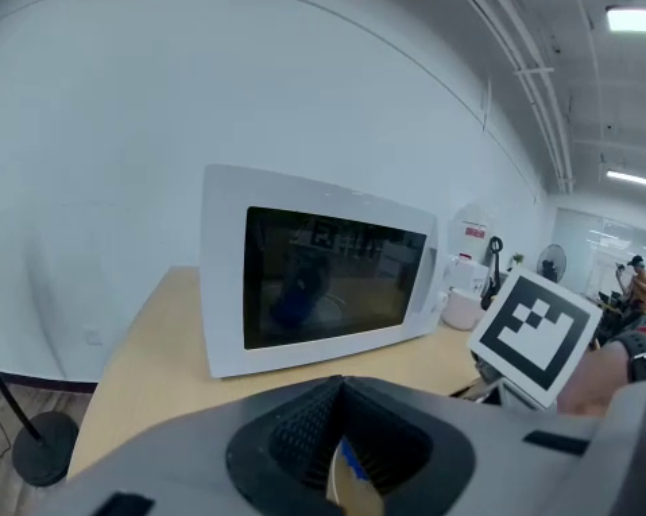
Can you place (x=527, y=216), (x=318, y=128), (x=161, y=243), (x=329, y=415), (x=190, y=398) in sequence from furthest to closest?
(x=527, y=216) → (x=318, y=128) → (x=161, y=243) → (x=190, y=398) → (x=329, y=415)

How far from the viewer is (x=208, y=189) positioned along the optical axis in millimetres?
174

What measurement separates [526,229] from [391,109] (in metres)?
3.498

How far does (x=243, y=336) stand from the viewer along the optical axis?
224 millimetres

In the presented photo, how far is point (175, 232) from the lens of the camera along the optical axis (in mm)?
778

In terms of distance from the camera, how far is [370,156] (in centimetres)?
109.7

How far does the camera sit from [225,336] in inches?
8.41

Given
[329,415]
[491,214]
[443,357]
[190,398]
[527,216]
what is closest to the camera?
[329,415]

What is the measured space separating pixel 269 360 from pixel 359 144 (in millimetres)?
1146

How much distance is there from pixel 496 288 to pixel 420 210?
104.09 inches

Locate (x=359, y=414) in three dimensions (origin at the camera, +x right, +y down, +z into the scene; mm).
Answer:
(16, 74, 79)

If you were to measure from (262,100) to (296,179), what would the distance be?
0.918 m

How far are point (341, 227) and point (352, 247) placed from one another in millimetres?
32

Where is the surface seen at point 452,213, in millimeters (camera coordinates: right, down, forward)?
(1089, -398, 1527)

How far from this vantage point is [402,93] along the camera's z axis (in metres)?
1.093

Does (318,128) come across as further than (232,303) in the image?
Yes

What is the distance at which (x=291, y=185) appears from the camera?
20.5cm

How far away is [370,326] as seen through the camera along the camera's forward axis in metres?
0.310

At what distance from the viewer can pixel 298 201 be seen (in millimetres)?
212

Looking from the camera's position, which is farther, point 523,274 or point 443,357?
point 443,357

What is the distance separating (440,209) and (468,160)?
63.4cm

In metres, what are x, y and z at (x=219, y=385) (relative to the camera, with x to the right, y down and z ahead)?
(-0.138, 0.163, 0.223)

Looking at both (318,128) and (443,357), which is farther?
(318,128)
